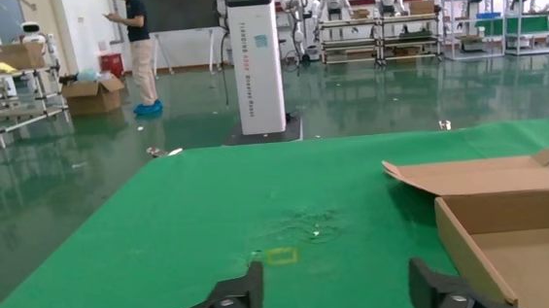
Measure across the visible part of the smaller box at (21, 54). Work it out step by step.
True size ≈ 29.1 cm
Endpoints: (21, 44), (23, 69)
Size in the image = √((23 - 21)² + (69 - 44)²) = 25 px
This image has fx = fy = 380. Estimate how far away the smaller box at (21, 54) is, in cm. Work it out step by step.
Depth = focal length × true size / size in the image = 380 × 29.1 / 25 = 442.3 cm
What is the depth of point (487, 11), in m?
6.064
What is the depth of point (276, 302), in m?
0.422
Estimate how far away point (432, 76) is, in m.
4.955
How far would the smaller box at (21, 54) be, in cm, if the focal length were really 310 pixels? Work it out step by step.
Depth = focal length × true size / size in the image = 310 × 29.1 / 25 = 360.8 cm
